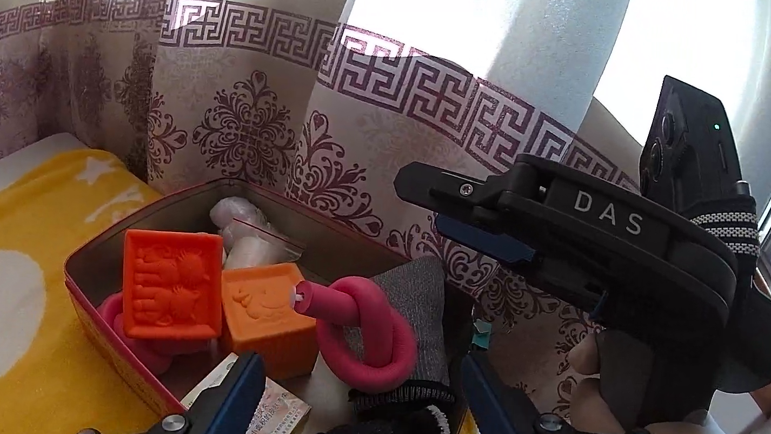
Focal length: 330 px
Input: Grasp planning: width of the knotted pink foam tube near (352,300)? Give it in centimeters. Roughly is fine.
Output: The real-world width of the knotted pink foam tube near (352,300) is close to 4 cm.
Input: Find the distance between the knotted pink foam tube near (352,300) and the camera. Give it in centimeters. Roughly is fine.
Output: Measured from the camera, the knotted pink foam tube near (352,300) is 17 cm away.
